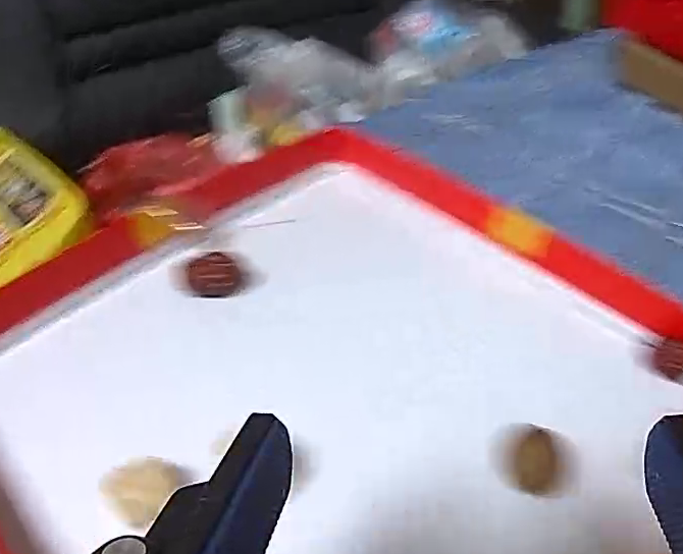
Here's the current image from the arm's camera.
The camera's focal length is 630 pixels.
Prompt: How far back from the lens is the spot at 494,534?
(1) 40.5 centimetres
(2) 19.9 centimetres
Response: 2

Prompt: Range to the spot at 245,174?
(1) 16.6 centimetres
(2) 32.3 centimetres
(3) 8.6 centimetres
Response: 2

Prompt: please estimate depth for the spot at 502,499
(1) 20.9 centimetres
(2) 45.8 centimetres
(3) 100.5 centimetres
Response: 1

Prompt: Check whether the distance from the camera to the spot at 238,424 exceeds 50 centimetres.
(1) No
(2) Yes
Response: 1

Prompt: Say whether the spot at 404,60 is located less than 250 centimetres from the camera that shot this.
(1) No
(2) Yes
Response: 2

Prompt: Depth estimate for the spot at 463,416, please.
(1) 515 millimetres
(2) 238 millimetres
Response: 2

